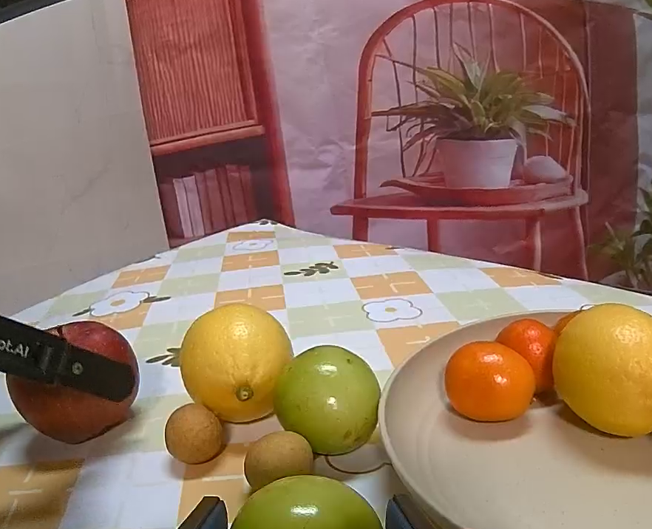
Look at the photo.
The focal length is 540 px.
I'd like the distance from the camera to point (x=308, y=306). [cm]
The depth is 40.4 centimetres.
depth of point (x=182, y=134)
[cm]
84.7 centimetres from the camera.
Which has the larger depth value, point (x=171, y=521) or point (x=280, y=107)?
Point (x=280, y=107), by depth.
What's the z-distance of point (x=613, y=473) from the camera? [cm]
The depth is 19.0 centimetres.
How far does point (x=491, y=239) lie from the point of view of this shot? [cm]
It's about 93.3 centimetres away.
Give me the range from the camera to point (x=625, y=135). [cm]
Depth: 89.0 centimetres.
How far are point (x=182, y=134) and point (x=280, y=107) from each other? [cm]
About 15.9 centimetres, straight-line.
